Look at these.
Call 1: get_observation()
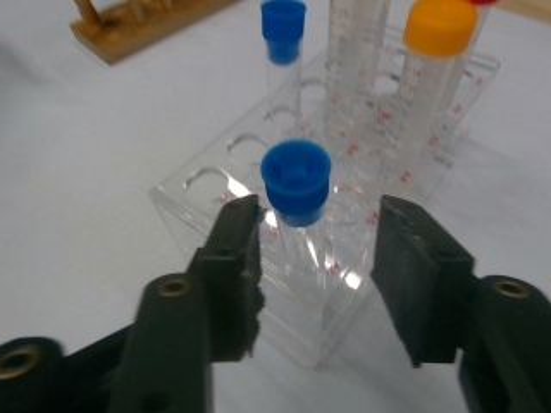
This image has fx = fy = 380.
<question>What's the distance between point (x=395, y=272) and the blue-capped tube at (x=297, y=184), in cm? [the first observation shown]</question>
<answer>About 3.4cm.</answer>
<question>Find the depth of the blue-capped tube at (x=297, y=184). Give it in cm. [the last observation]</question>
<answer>Close to 7.7cm.</answer>
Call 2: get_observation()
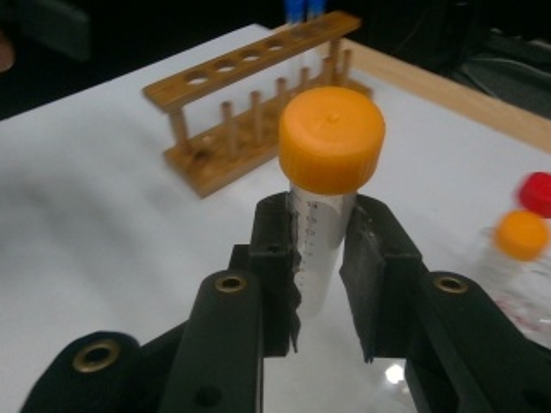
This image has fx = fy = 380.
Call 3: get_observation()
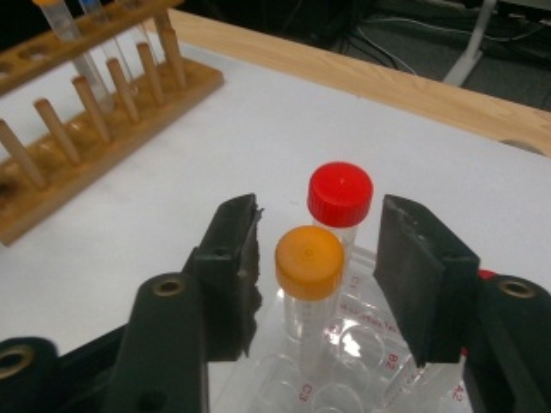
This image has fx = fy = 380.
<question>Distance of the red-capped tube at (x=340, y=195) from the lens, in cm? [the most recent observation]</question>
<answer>The depth is 11.8cm.</answer>
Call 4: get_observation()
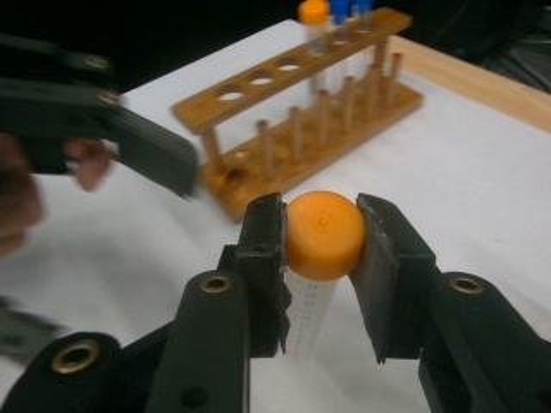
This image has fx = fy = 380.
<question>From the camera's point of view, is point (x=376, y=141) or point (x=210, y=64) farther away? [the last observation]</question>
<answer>Point (x=210, y=64) is more distant.</answer>
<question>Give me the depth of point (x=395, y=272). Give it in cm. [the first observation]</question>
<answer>Roughly 8.9cm.</answer>
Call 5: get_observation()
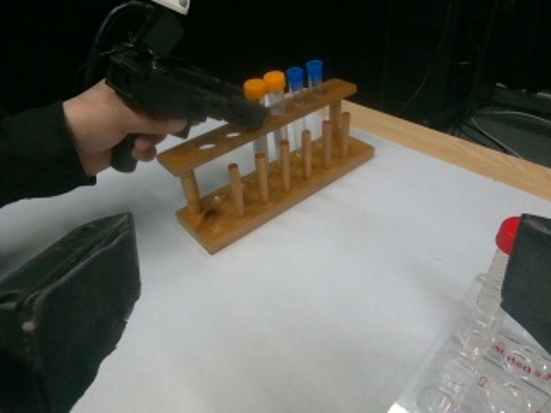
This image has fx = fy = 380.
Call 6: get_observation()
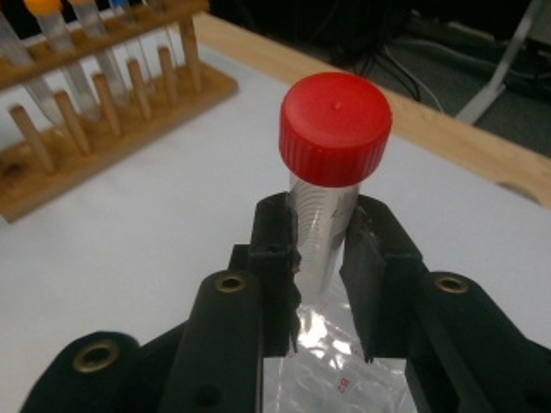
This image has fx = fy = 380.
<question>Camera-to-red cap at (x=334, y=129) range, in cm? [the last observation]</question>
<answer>Its depth is about 5.5cm.</answer>
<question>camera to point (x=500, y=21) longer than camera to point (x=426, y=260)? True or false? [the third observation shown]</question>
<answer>True.</answer>
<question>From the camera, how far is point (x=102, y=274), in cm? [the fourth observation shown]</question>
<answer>The depth is 29.3cm.</answer>
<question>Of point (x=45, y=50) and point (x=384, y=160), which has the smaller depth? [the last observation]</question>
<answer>Point (x=45, y=50), by the look of it.</answer>
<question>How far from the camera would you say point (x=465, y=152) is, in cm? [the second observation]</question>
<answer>I'd say 37.6cm.</answer>
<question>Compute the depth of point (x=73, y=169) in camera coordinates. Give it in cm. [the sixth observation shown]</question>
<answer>Depth: 29.7cm.</answer>
